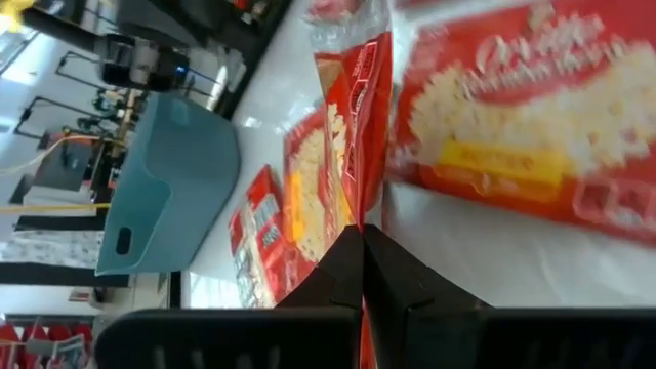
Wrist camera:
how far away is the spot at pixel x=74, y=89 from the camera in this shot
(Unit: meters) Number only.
4.454
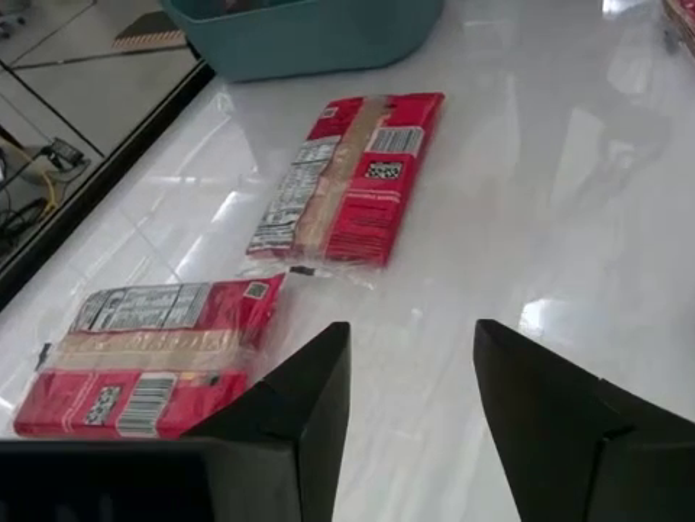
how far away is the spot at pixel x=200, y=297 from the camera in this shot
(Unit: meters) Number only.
0.295
